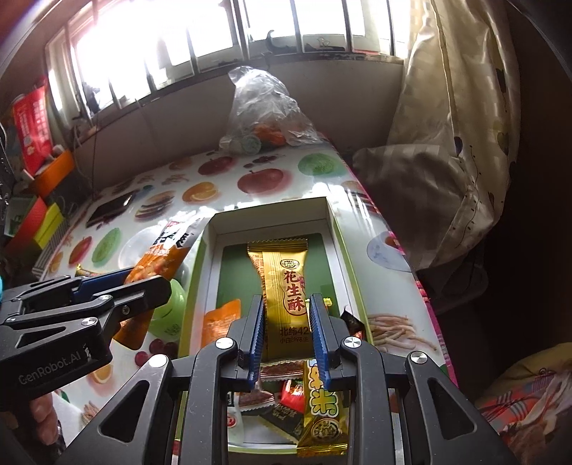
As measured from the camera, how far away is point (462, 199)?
388 mm

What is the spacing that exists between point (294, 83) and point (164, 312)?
581 millimetres

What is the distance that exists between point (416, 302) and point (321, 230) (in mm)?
136

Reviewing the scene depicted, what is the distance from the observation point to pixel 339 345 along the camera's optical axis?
77 millimetres

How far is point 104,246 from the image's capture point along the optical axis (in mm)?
322

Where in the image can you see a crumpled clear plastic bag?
[266,107]

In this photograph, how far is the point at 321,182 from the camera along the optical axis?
1.108ft

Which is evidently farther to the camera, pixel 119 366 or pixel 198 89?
pixel 198 89

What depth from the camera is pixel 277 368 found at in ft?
0.489

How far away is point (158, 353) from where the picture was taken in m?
0.179

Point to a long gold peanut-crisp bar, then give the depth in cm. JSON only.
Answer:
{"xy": [284, 286], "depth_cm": 11.8}

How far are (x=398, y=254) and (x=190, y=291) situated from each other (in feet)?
0.714

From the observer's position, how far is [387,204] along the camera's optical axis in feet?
1.685

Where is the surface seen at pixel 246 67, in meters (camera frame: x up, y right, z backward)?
(0.370, -0.082, -0.349)

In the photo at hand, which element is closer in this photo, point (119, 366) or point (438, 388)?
point (438, 388)

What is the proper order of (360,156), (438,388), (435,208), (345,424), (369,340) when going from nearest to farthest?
1. (438,388)
2. (345,424)
3. (369,340)
4. (435,208)
5. (360,156)

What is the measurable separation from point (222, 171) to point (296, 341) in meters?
0.401

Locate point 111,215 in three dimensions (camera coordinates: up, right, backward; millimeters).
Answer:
(67, -414, -401)

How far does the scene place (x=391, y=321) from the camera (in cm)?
17.1
